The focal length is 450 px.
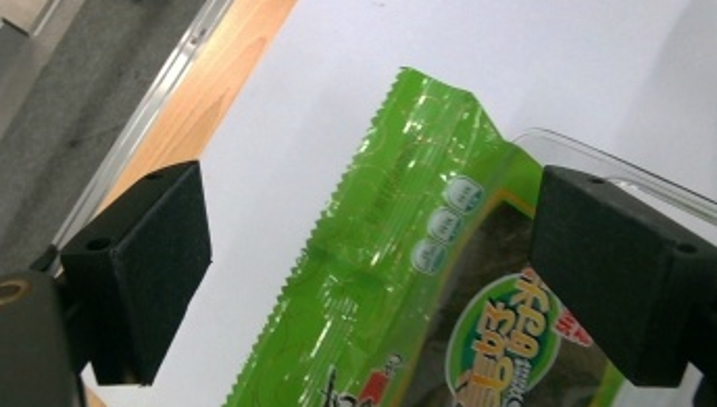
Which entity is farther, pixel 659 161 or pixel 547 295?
pixel 659 161

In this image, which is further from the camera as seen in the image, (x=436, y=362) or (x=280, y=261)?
(x=280, y=261)

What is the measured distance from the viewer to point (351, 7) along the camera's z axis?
278 millimetres

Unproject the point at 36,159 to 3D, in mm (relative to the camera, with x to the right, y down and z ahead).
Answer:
(-880, -120, 1190)

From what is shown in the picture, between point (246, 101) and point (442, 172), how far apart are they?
19.4 centimetres

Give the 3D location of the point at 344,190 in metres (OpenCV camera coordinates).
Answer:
(-0.004, -0.003, 0.126)

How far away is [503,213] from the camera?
137mm

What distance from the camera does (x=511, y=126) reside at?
23.8cm

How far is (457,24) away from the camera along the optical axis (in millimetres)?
259

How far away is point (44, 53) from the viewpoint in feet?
4.157

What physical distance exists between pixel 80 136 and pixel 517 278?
131.1 cm

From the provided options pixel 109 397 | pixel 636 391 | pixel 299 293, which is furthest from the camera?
pixel 109 397

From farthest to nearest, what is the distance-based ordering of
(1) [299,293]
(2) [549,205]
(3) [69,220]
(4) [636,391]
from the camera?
(3) [69,220] > (4) [636,391] > (1) [299,293] > (2) [549,205]

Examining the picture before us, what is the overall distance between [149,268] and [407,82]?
0.083 m

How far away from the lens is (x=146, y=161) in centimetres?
31.3

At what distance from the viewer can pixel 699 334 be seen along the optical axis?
0.242 feet

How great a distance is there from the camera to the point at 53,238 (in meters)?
1.120

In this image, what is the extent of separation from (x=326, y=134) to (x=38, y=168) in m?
1.253

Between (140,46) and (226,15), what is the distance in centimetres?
102.9

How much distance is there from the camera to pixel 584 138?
0.228 meters

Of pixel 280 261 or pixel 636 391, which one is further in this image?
pixel 280 261

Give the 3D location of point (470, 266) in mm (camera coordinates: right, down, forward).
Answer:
(33, 19, 137)

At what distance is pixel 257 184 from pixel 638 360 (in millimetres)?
221
